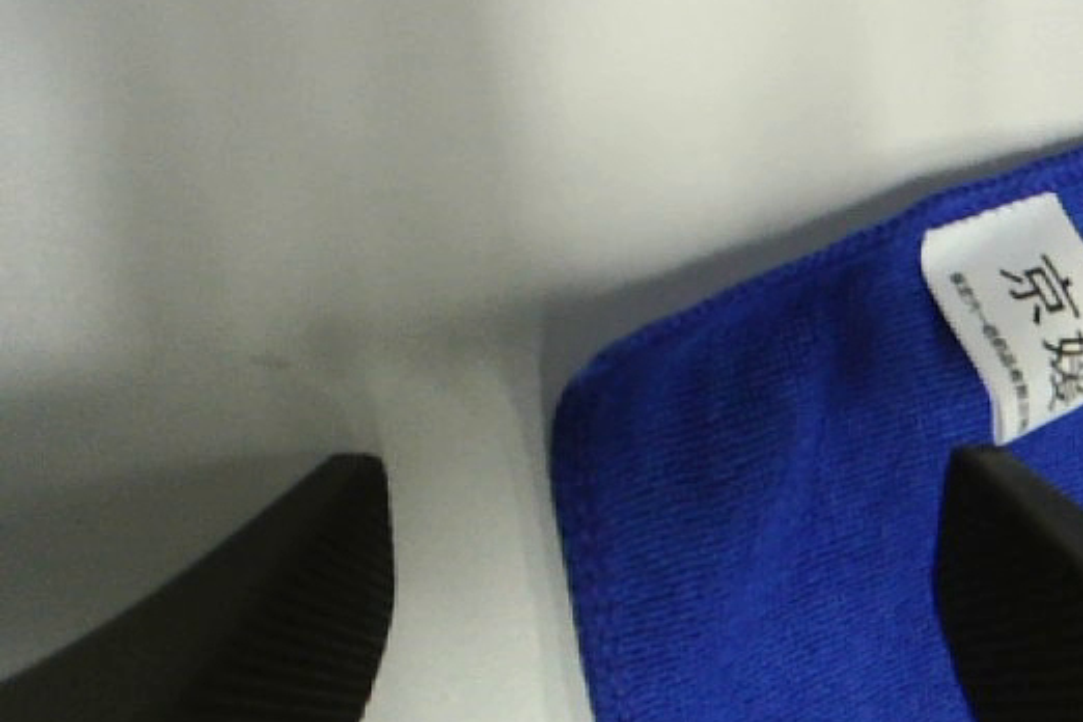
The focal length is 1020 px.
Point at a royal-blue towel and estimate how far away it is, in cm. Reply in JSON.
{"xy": [754, 447], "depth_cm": 14.3}
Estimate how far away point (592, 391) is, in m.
0.133
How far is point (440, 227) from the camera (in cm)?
12.3
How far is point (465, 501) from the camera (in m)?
0.129
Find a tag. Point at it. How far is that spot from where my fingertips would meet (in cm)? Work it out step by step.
Where the fingertips would meet: at (659, 526), depth ≈ 12.1 cm
Tag: at (1011, 272), depth ≈ 15.2 cm
Forward = object depth - fingertip depth = 15.2 - 12.1 = 3.1 cm
Right of the fingertips ≈ 5.2 cm
Down from the fingertips ≈ -2.9 cm
Straight-line distance = sqrt(forward^2 + right^2 + down^2) = sqrt(3.1^2 + 5.2^2 + (-2.9)^2) = 6.7 cm
